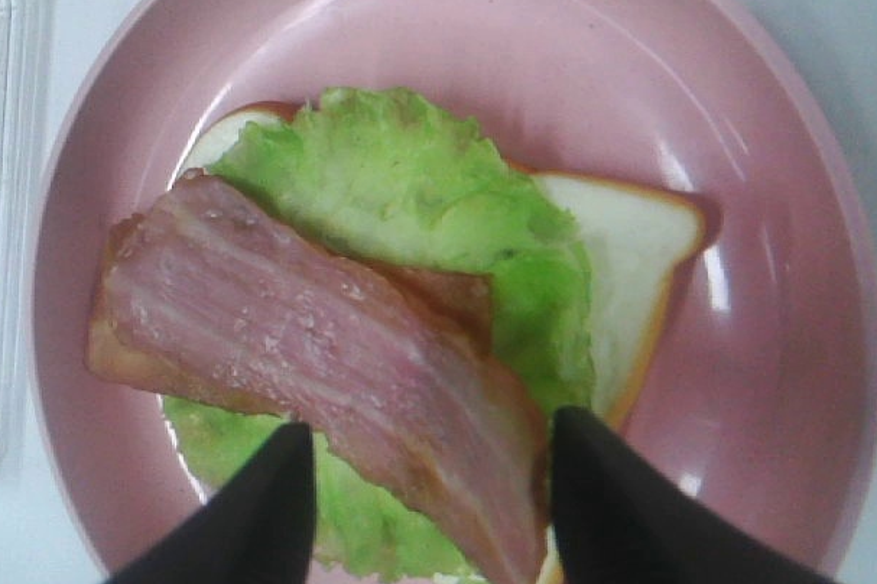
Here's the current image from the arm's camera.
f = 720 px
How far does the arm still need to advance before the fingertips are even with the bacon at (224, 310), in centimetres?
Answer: 6.0 centimetres
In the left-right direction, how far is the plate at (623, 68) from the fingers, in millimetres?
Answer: Right: 47 millimetres
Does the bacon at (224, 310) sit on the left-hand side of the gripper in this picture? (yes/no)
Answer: Yes
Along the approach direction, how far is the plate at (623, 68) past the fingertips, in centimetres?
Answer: 6.6 centimetres
